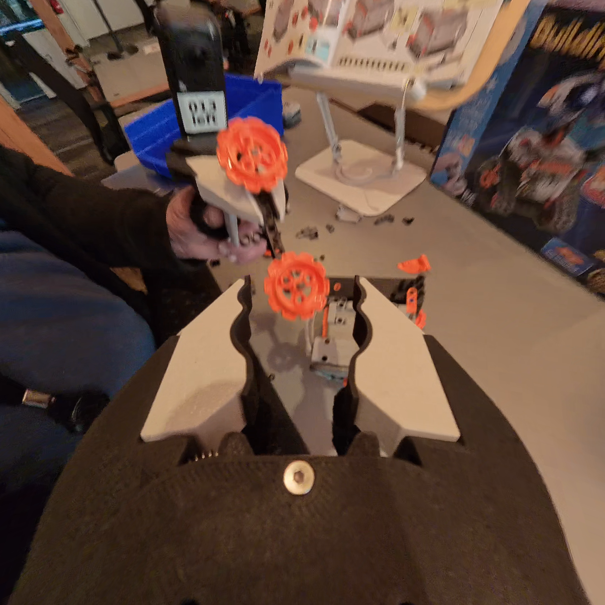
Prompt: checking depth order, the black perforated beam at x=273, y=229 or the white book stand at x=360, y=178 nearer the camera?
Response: The black perforated beam is closer to the camera.

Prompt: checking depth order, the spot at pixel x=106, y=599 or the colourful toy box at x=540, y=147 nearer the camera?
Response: The spot at pixel x=106, y=599 is closer to the camera.

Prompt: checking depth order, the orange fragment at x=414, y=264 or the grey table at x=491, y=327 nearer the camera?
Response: The grey table is closer to the camera.

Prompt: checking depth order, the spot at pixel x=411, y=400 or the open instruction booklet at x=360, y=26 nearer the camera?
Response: The spot at pixel x=411, y=400 is closer to the camera.

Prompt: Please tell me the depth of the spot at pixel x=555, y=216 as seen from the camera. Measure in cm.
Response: About 32.3 cm from the camera.

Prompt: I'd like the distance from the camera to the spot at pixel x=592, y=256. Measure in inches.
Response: Estimated at 12.1 in.

